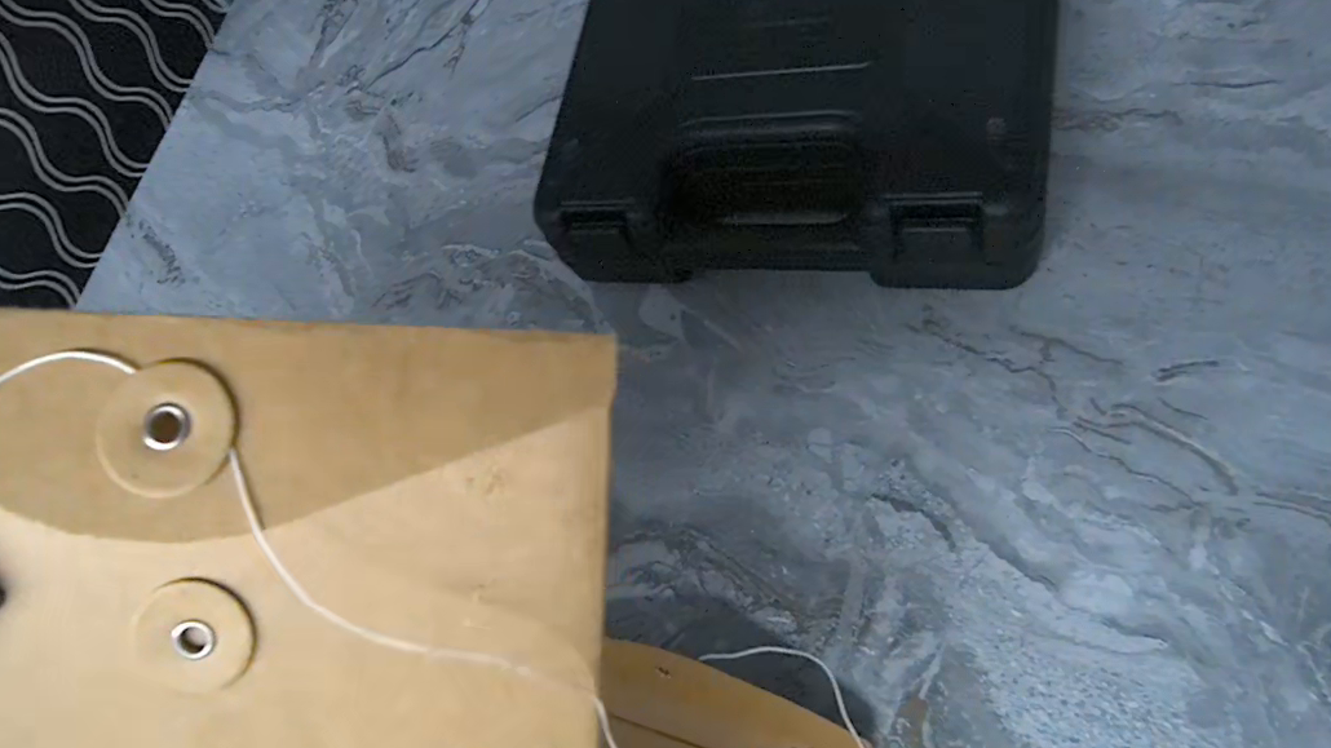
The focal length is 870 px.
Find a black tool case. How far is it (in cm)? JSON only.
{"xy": [804, 109], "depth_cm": 39.5}
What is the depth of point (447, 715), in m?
0.189
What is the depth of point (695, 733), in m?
0.366
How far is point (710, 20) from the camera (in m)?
0.435
